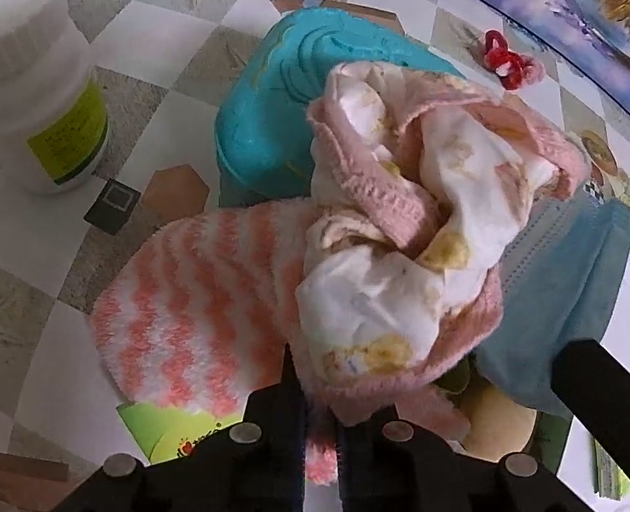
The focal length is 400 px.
**Question:** What's the camera's distance to pixel (165, 118)?
**Answer:** 0.19 metres

**Question:** What's the camera's distance to the teal case @ (276, 117)?
**Answer:** 0.11 metres

**Question:** What's the camera's distance to the striped sock @ (197, 313)?
**Answer:** 0.11 metres

**Question:** What's the camera's distance to the pink cloth @ (420, 248)?
**Answer:** 0.07 metres

**Question:** What's the camera's distance to pixel (341, 388)?
**Answer:** 0.08 metres

**Question:** What's the camera's distance to pixel (526, 330)?
**Answer:** 0.12 metres

